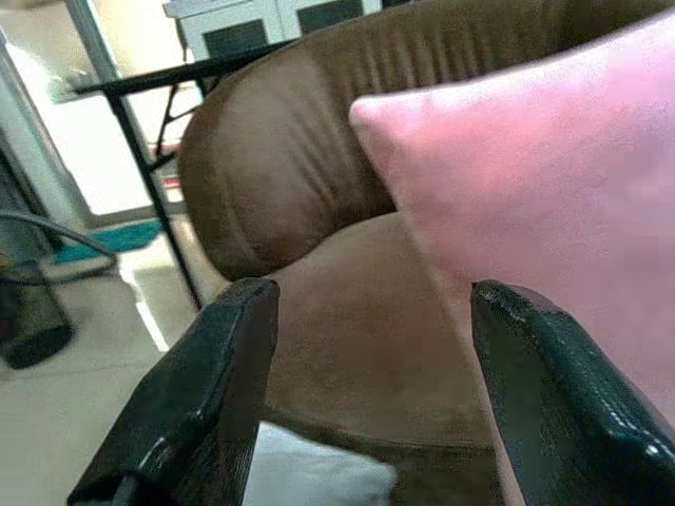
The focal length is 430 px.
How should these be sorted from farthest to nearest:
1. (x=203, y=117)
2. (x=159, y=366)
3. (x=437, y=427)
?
1. (x=203, y=117)
2. (x=437, y=427)
3. (x=159, y=366)

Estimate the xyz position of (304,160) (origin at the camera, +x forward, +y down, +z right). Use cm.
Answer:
(73.7, -15.8, -6.5)

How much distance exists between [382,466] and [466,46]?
2.289ft

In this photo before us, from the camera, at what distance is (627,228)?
18.9cm

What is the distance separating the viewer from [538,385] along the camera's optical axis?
70mm

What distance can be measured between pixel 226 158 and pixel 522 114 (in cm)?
50.4

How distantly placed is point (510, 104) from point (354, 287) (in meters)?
0.363

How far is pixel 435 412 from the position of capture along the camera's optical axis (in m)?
0.401

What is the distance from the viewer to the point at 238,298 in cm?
8.2

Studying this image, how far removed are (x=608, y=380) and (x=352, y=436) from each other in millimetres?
400

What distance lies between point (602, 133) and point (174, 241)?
1.203m

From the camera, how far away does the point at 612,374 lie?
2.49 inches

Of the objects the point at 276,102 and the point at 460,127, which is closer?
the point at 460,127

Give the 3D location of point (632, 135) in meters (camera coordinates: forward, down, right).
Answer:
(0.195, -0.054, 0.132)

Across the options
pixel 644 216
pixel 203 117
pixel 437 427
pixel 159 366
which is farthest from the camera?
pixel 203 117

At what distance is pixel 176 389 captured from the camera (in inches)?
2.42

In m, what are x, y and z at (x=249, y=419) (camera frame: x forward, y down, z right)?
(0.076, 0.029, -0.016)

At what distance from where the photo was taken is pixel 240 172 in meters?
0.643

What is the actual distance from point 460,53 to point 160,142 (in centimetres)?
85.7

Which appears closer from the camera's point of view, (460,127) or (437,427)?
(460,127)

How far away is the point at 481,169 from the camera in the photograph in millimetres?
213

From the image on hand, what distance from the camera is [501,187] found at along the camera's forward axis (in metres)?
0.209

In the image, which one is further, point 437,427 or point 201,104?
point 201,104
